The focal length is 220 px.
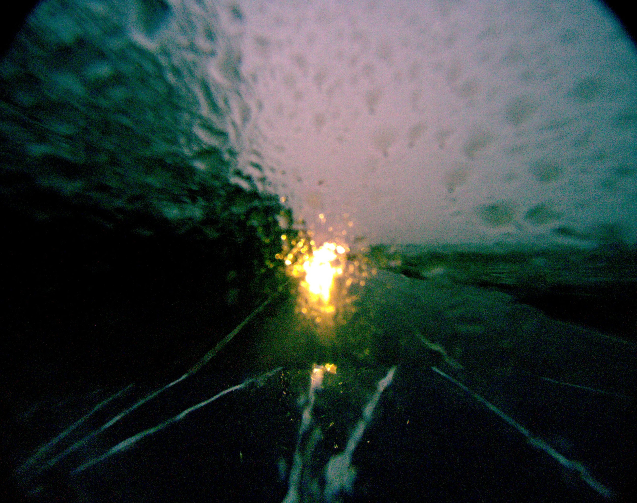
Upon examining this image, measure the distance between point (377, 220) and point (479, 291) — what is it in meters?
11.3

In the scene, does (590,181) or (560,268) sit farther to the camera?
(560,268)

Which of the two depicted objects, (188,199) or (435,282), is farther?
(435,282)

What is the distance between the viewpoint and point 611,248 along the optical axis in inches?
288

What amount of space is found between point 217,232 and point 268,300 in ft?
33.5

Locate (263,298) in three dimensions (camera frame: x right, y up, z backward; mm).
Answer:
(-2147, -1707, -8523)

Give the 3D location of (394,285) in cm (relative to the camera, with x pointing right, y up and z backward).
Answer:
(369, -156, -1103)

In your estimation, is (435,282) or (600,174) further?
(435,282)

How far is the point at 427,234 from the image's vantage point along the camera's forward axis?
2051 mm

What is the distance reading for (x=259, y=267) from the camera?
26603 millimetres

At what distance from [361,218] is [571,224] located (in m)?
10.1

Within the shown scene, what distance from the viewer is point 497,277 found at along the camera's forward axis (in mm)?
21303

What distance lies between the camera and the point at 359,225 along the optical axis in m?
2.68

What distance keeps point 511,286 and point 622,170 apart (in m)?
8.90

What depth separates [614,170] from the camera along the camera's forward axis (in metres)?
7.09

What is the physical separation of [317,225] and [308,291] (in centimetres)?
703

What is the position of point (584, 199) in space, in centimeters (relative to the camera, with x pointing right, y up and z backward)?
(910, 189, -768)

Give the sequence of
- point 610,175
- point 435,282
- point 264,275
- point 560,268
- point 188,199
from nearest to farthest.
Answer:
point 610,175
point 188,199
point 435,282
point 264,275
point 560,268

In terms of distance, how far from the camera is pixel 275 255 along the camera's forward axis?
1440 inches

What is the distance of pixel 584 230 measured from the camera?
7749mm

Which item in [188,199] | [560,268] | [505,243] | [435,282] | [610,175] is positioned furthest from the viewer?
[560,268]

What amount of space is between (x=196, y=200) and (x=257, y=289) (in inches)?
223

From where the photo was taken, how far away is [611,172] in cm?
712
